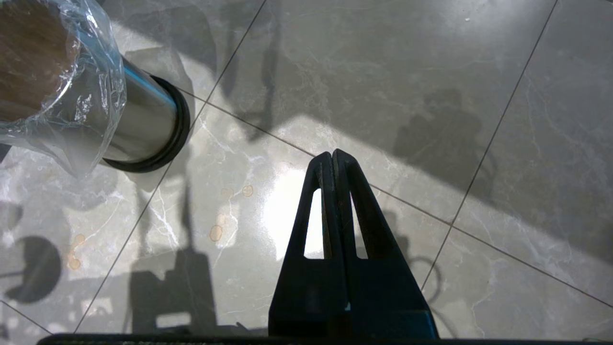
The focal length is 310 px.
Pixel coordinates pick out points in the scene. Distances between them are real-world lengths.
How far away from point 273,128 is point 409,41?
14.06 inches

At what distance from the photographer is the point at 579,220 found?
60.8 cm

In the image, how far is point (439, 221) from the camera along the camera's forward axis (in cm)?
62.2

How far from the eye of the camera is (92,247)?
67.2 centimetres

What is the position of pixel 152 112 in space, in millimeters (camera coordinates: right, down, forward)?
(-302, -119, 591)

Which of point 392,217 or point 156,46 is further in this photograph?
point 156,46

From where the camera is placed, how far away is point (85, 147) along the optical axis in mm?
447

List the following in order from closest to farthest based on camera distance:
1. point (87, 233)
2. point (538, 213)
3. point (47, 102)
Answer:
point (47, 102)
point (538, 213)
point (87, 233)

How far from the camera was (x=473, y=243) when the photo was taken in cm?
61.2

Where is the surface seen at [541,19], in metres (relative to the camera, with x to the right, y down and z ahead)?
(0.506, -0.337, 0.665)

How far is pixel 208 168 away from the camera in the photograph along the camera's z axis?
0.678 meters

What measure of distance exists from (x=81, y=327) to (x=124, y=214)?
0.233 metres

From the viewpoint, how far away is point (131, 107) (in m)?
0.534

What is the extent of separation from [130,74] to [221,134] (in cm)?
21.2

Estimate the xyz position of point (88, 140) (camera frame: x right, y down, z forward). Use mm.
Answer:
(-318, -50, 441)

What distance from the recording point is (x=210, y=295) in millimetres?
638

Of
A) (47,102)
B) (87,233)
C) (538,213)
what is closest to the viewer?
(47,102)

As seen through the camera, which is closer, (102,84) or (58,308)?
(102,84)

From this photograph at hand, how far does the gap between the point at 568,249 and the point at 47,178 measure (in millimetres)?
1127

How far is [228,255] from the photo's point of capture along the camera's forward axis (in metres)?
0.648

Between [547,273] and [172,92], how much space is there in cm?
86.2

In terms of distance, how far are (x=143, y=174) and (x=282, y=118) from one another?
336 mm
